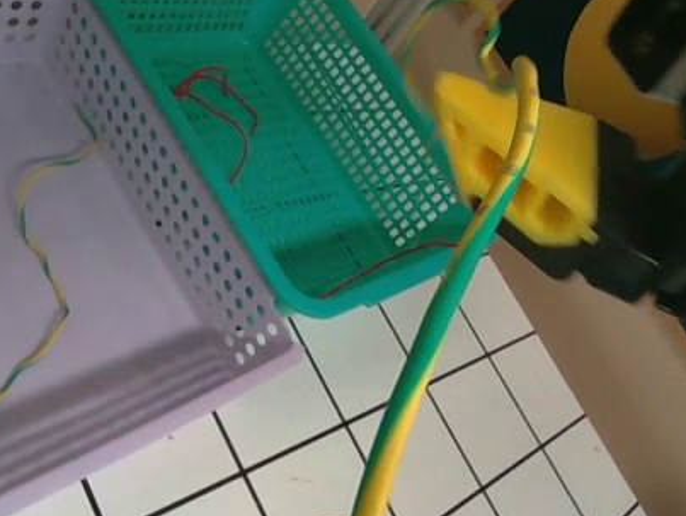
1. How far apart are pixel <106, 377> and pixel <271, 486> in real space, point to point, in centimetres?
Roughly 13.4 centimetres.
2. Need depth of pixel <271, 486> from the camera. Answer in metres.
Roughly 0.457 metres.
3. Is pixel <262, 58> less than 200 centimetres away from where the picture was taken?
Yep.
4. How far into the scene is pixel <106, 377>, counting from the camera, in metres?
Roughly 0.430 metres.
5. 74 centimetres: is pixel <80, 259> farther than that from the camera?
Nope.
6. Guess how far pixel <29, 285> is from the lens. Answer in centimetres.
Roughly 43.5 centimetres.
